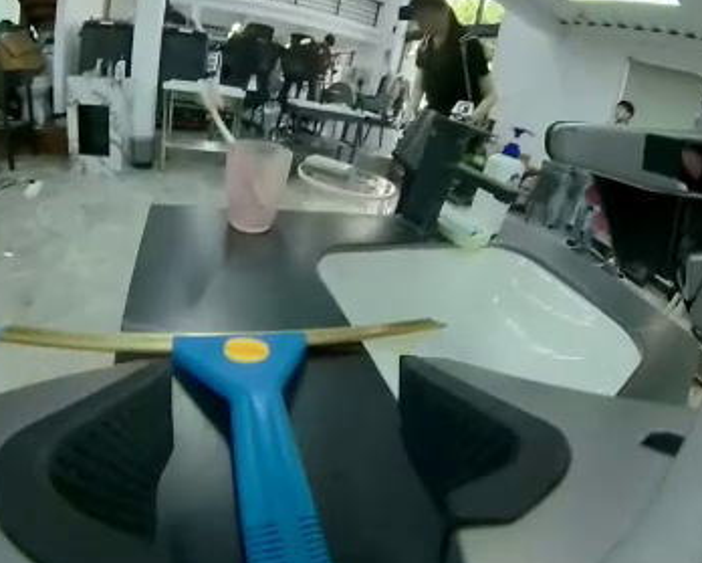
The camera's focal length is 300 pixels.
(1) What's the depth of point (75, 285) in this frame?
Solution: It's about 45.5 in away.
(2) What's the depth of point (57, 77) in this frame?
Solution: It's about 68.5 in away.
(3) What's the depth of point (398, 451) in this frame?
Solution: It's about 7.8 in away.
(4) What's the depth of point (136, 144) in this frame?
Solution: It's about 88.4 in away.
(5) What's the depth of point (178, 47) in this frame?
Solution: It's about 85.3 in away.
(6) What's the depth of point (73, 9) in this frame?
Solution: It's about 58.5 in away.
